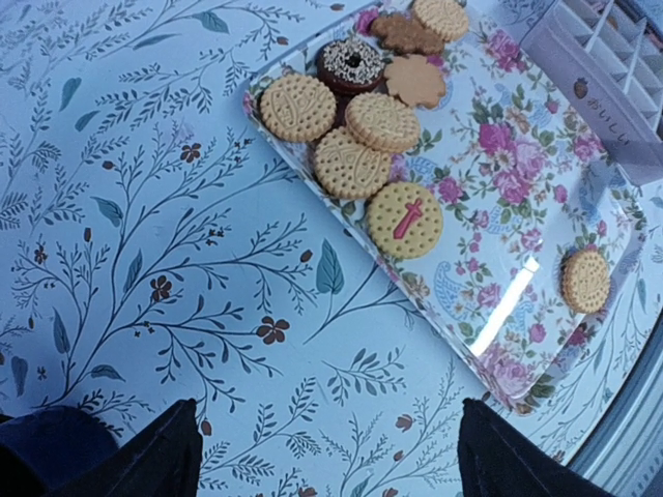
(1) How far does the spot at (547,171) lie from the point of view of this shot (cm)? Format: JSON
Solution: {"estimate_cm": 23.2}
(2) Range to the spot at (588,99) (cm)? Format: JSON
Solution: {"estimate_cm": 22.0}
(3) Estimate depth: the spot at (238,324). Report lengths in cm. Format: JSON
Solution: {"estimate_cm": 20.6}
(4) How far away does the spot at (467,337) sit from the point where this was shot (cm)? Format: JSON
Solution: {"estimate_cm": 21.3}
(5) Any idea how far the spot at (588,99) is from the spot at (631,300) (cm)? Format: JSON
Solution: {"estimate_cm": 17.8}
